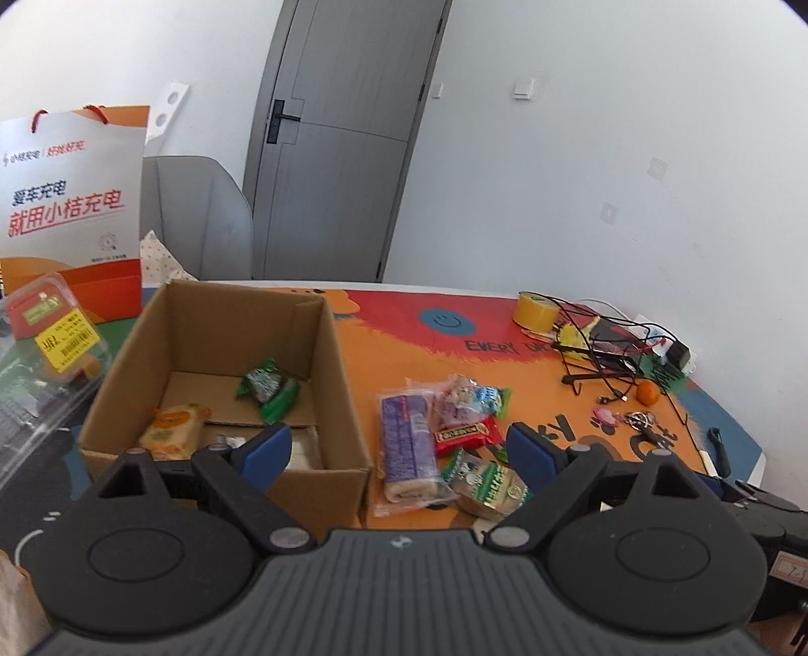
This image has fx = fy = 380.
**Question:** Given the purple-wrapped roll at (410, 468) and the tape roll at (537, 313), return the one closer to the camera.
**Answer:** The purple-wrapped roll, I think.

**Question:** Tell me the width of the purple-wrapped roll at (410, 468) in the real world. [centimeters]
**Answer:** It measures about 4 centimetres.

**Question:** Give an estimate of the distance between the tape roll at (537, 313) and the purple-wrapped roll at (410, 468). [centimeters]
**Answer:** Just about 44 centimetres.

